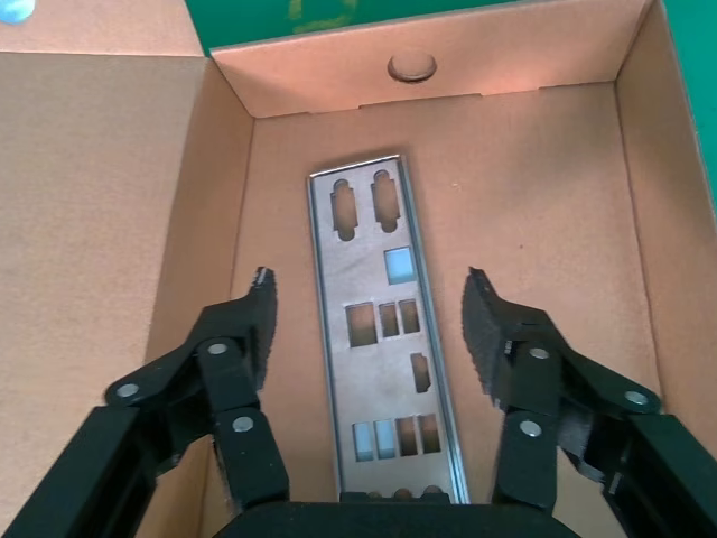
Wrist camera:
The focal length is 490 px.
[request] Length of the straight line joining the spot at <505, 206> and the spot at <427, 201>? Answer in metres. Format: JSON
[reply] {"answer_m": 0.040}
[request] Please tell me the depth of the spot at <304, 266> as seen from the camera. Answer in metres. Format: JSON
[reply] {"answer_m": 0.258}
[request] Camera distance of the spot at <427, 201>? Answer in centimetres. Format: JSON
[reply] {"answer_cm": 25.9}
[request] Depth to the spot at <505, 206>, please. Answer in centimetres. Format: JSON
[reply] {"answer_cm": 25.0}
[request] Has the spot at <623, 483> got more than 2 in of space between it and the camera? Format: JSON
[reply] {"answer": true}
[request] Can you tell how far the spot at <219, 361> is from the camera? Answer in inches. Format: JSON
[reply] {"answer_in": 4.4}
